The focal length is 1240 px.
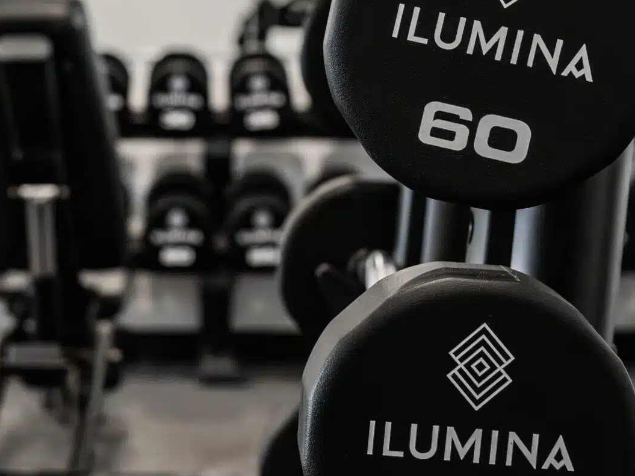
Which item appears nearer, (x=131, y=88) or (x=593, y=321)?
(x=593, y=321)

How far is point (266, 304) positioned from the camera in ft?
14.1

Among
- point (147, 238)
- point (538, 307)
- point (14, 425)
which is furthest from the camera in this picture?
point (147, 238)

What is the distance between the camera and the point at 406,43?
769mm

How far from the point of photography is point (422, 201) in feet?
4.27

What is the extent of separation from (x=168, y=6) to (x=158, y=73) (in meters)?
1.16

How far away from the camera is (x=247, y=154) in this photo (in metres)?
4.30

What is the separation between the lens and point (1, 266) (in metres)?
2.70

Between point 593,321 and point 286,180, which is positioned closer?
point 593,321

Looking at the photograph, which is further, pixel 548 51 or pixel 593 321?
pixel 593 321

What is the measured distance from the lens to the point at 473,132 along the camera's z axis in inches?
30.5

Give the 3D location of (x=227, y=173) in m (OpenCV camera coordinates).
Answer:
(-0.29, -0.21, 4.05)

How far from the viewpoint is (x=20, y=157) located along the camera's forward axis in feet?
8.28

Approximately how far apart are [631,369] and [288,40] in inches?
67.8

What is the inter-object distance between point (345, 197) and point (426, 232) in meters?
0.35

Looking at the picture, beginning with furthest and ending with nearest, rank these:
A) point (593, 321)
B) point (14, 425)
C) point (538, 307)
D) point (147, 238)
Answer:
point (147, 238) → point (14, 425) → point (593, 321) → point (538, 307)

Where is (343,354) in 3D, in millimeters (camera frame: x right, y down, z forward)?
(15, 70, 758)

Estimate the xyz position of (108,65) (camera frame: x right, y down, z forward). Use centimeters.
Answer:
(-67, -55, 391)

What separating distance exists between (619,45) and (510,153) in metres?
0.09

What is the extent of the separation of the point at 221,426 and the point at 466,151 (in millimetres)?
2525

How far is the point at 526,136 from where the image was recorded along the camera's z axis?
2.55 feet

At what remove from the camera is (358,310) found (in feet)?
2.58

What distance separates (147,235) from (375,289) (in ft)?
9.68
